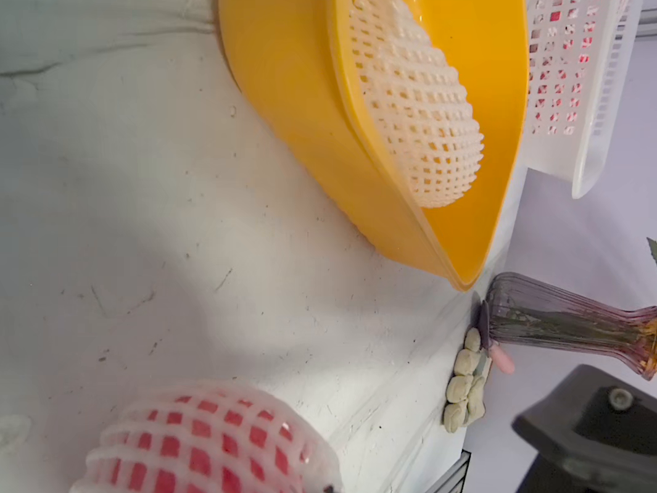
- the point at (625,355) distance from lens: 54.5 cm.
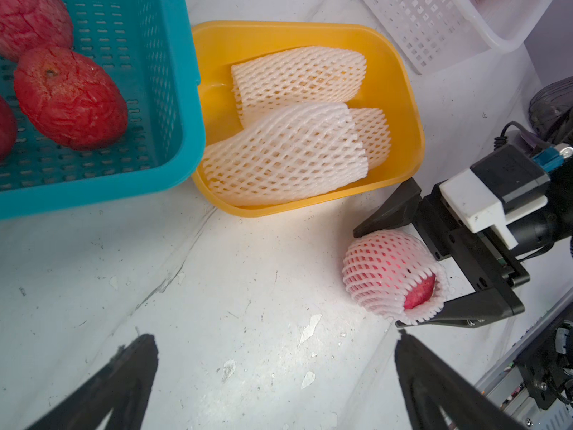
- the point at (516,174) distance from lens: 15.0 cm.
